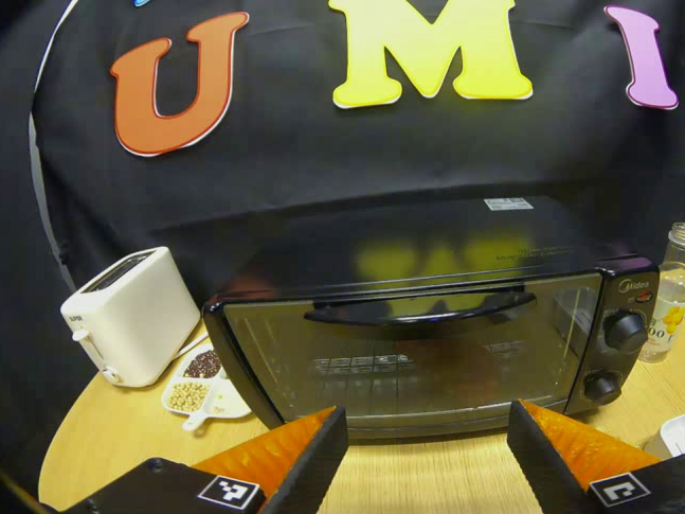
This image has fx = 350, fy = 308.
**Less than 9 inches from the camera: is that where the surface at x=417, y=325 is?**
Yes.

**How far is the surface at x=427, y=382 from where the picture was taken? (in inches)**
The distance from the camera to the surface at x=427, y=382 is 8.7 inches.

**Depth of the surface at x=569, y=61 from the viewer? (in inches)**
The surface at x=569, y=61 has a depth from the camera of 15.4 inches.

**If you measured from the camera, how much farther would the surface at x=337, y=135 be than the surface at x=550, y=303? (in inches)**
The offset in depth of the surface at x=337, y=135 relative to the surface at x=550, y=303 is 12.2 inches.

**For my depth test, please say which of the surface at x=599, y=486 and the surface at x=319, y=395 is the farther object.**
Between the surface at x=599, y=486 and the surface at x=319, y=395, the more distant from the lens is the surface at x=319, y=395.

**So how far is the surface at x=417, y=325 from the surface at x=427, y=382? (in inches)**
The direct distance between the surface at x=417, y=325 and the surface at x=427, y=382 works out to 3.2 inches.

